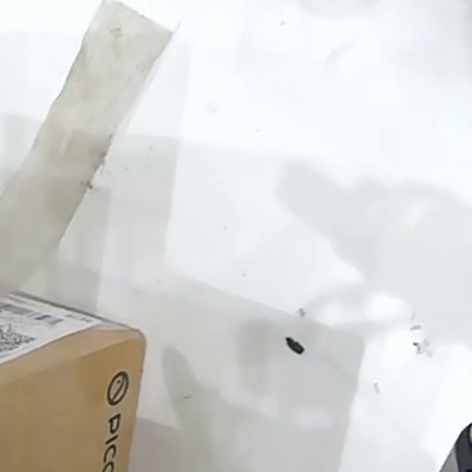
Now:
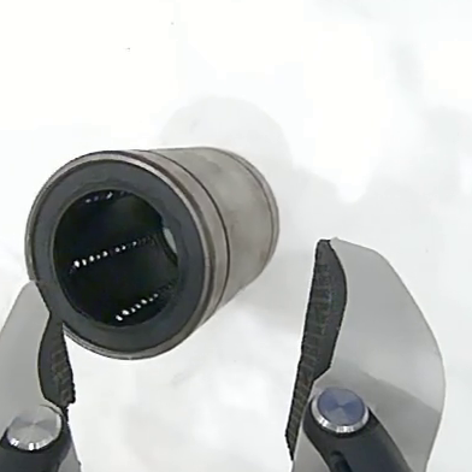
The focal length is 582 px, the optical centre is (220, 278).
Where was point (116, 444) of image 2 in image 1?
[265, 124]
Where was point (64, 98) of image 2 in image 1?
out of view
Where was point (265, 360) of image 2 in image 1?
[416, 30]
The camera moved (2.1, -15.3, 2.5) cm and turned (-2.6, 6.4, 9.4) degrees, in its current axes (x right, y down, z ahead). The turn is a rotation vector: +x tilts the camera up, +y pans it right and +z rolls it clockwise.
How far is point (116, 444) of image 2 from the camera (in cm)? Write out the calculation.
Same point in image 1: (265, 124)
Lens distortion: small
Corrected for the turn = (265, 124) rotated by (2.6, -6.4, -9.4) degrees = (172, 95)
Shift in y = 95 - 444 = -349 px
Pixels from centre = 95 - 278 = -183 px
Depth = (focal length * move down - pixels from centre * move ahead) / shift = (582 * (-15.3) - (-183) * 2.5) / (-349) = (-8904.6 - (-457.5)) / (-349) = -8447.1 / (-349) = 24.2 cm
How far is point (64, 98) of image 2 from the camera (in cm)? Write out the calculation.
Same point in image 1: out of view, so can't triangulate
Depth by eye: about 21.4 cm
